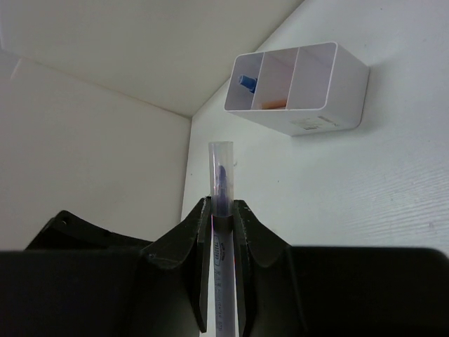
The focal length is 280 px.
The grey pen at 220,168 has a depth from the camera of 14 centimetres.
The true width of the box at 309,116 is 13 centimetres.
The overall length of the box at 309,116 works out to 20 centimetres.
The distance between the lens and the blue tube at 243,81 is 41 centimetres.
